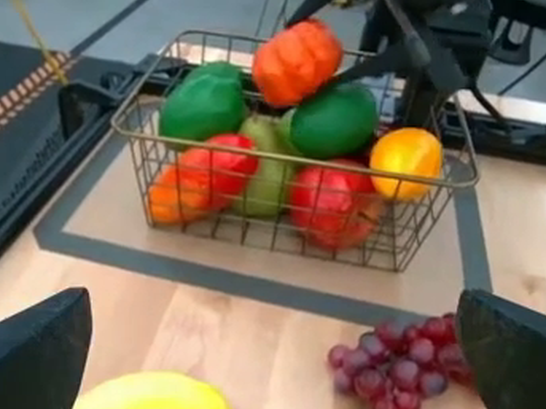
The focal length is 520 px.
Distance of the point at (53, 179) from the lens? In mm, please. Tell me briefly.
From where the picture was taken, the point at (53, 179) is about 503 millimetres away.
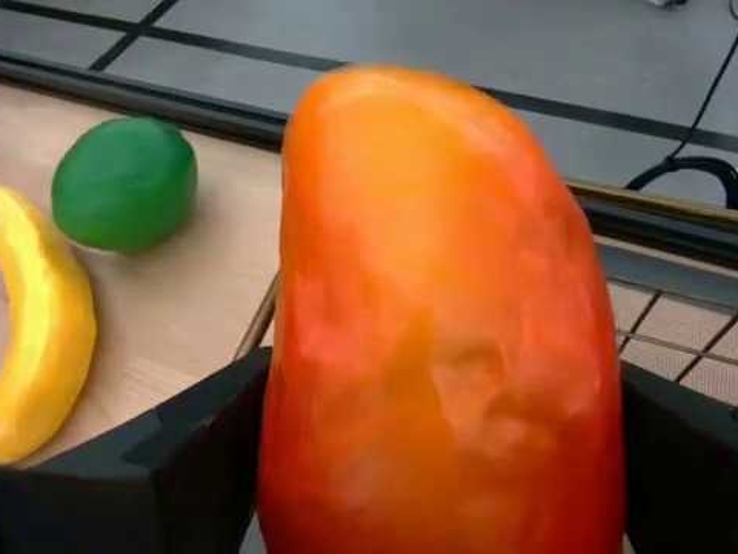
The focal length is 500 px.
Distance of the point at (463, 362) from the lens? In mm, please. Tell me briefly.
From where the picture was taken, the point at (463, 362) is about 68 millimetres away.
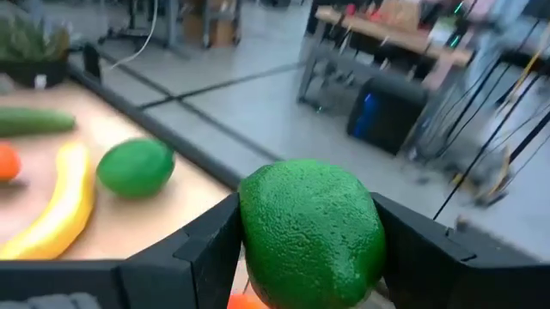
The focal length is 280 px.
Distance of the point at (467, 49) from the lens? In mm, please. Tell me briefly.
From where the picture was taken, the point at (467, 49) is about 2160 millimetres away.
